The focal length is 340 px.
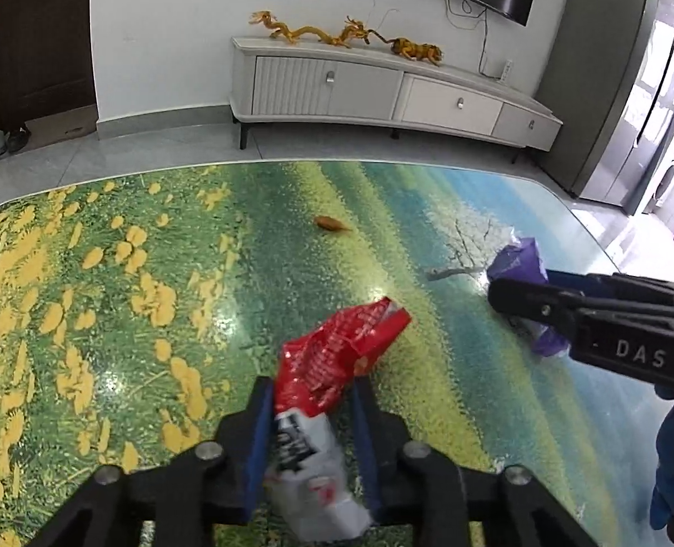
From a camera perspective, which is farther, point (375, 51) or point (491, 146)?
point (491, 146)

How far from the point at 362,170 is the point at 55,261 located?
0.745 feet

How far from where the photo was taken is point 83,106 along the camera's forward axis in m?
1.399

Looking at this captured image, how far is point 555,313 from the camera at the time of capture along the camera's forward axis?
134 mm

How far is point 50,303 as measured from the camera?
0.426 ft

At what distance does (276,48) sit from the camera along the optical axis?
3.146 ft

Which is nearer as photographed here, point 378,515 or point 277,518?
point 378,515

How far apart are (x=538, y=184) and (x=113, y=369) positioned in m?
0.428

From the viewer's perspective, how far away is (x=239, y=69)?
1036 millimetres

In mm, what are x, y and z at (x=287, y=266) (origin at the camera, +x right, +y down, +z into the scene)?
(-26, -4, 177)

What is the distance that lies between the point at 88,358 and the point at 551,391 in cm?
23.2

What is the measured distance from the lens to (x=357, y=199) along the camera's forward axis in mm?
232

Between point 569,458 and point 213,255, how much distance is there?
0.715ft

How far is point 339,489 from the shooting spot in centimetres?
9.2

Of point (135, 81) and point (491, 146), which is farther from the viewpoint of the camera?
point (491, 146)

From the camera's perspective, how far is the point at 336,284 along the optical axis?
17.4 cm

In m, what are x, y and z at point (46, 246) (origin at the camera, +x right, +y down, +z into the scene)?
(-0.177, -0.021, 0.154)

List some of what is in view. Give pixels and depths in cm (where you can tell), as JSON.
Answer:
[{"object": "white TV cabinet", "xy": [374, 90], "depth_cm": 119.9}, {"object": "painted glass table", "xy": [96, 312]}, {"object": "small orange scrap", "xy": [332, 224], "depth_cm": 20.1}]
